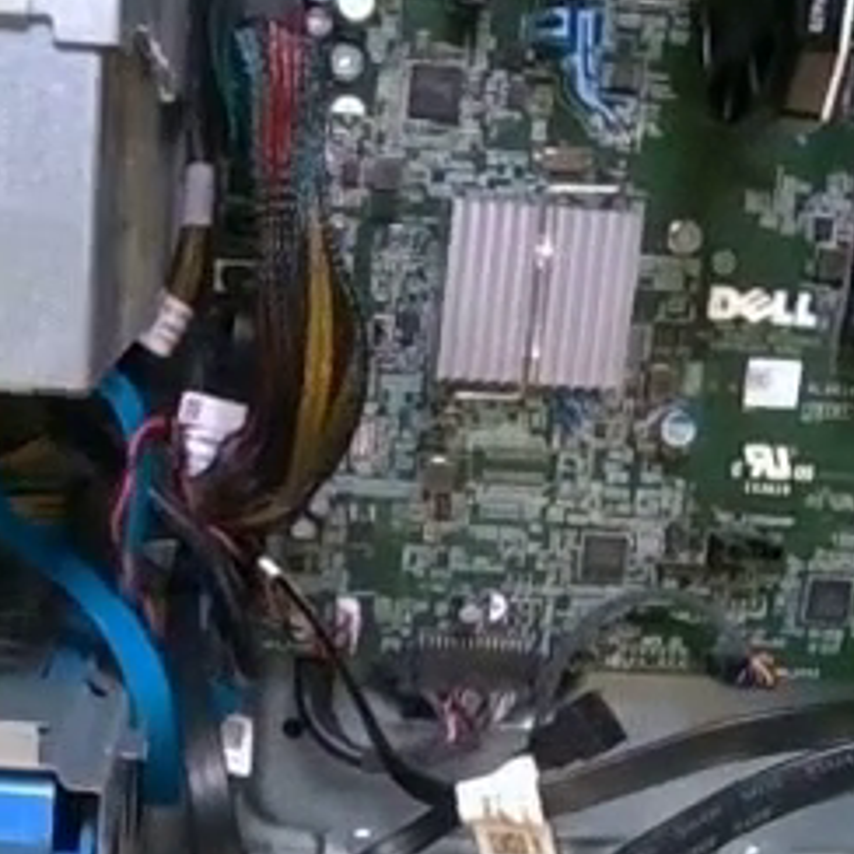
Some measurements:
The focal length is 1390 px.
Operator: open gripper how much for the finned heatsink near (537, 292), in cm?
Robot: 4 cm
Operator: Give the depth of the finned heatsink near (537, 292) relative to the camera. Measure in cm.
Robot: 31 cm
